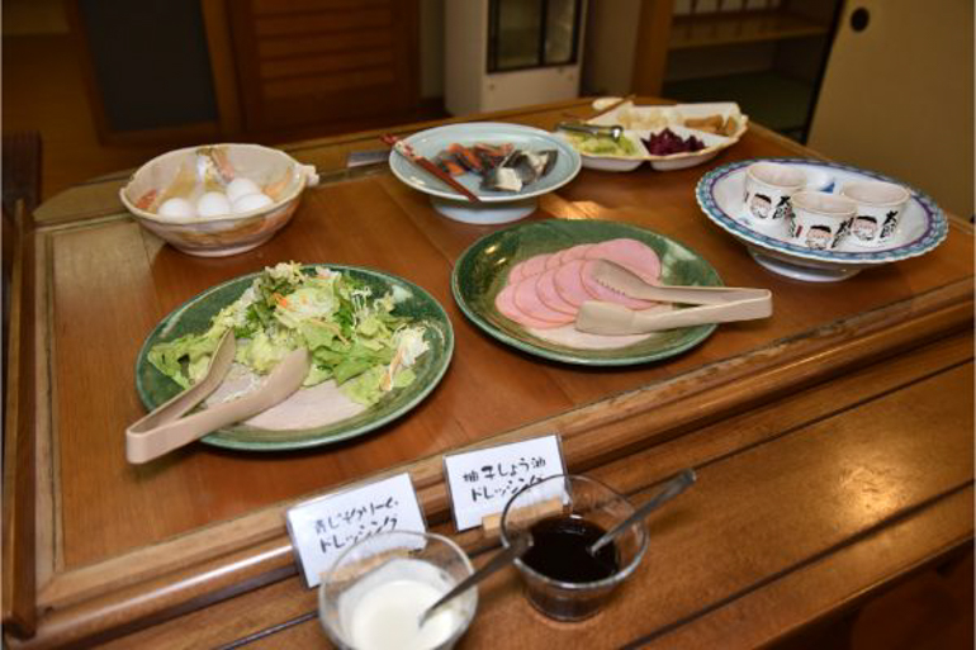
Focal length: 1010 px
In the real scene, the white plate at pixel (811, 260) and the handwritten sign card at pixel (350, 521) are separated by 0.530 m, point to point.
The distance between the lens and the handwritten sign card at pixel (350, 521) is 0.743 m.
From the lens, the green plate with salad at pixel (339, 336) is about 0.854 m away.
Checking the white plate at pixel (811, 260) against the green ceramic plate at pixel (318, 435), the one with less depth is the green ceramic plate.
